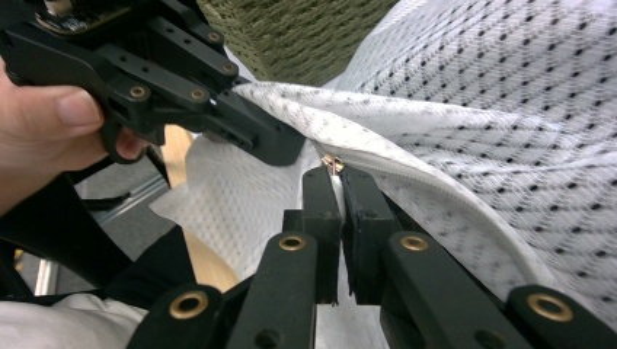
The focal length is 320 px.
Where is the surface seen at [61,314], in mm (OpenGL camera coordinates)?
(-190, -109, -243)

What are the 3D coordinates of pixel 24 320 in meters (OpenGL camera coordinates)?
(-0.203, -0.105, -0.226)

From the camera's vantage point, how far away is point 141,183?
1416 mm

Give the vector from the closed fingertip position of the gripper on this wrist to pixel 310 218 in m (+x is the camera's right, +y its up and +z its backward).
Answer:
(-0.008, -0.002, 0.036)

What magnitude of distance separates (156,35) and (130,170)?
1561mm

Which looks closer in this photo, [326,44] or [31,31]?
[31,31]

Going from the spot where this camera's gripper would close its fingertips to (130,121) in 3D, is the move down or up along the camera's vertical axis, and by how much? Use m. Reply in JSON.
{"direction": "up", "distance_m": 0.031}

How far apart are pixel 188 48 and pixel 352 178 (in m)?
0.105

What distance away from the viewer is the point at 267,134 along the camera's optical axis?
0.140m

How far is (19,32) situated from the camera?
0.118 meters

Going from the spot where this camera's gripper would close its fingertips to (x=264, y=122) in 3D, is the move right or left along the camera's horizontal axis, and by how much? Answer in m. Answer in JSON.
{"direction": "left", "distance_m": 0.028}

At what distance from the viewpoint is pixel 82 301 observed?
323 millimetres

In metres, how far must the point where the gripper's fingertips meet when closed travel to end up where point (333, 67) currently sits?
0.226

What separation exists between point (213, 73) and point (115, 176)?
162.3 centimetres

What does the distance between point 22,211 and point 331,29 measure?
395 millimetres

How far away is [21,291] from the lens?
43.32 inches

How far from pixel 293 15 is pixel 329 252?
23.9 cm

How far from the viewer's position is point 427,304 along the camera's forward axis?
5.2 cm

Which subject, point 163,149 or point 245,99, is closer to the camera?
point 245,99

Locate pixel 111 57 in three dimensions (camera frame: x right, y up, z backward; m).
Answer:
(-0.080, 0.048, -0.129)

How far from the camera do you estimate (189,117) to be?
0.135 metres

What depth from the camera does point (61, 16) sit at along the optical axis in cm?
12.6

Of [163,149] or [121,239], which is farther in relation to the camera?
[121,239]

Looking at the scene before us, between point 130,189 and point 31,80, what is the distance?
1.450 metres

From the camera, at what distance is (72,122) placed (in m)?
0.134

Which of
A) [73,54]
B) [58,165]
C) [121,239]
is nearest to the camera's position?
[73,54]

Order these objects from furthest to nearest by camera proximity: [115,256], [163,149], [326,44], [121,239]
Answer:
[121,239] > [115,256] > [163,149] > [326,44]
